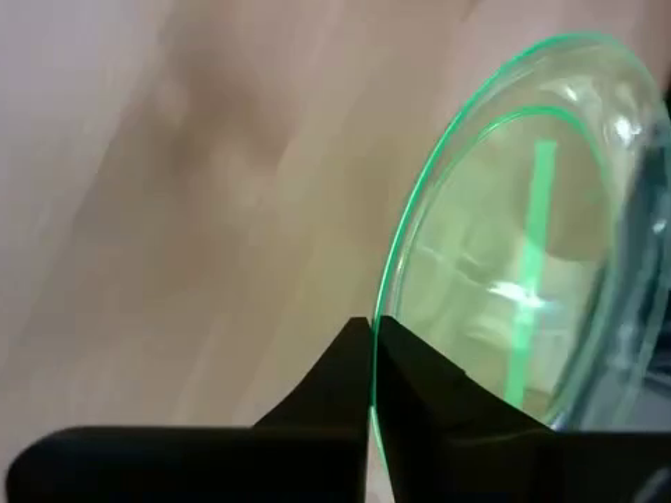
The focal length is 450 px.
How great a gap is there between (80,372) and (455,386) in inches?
4.63

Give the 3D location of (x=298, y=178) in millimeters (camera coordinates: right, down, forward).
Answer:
(-14, -27, 168)

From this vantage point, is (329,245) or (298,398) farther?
(329,245)

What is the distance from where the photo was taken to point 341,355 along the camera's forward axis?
0.08m

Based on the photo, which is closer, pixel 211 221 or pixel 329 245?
pixel 211 221

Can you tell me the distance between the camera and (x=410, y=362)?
0.08 meters

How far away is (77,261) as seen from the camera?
0.13 meters

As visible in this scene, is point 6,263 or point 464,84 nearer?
point 6,263

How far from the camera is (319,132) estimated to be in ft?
0.56

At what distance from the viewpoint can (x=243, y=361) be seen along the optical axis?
0.541 feet

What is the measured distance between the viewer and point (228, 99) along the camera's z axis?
14.8cm

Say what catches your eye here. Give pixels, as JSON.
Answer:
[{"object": "plate", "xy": [531, 239]}]

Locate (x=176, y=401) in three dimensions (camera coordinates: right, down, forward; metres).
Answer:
(-0.055, 0.052, 0.153)

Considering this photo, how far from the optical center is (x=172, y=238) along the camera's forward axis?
0.14m

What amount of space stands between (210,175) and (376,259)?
0.261ft

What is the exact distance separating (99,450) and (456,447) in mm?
39

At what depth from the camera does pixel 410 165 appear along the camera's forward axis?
0.20 m

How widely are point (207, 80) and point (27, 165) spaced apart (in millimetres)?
58
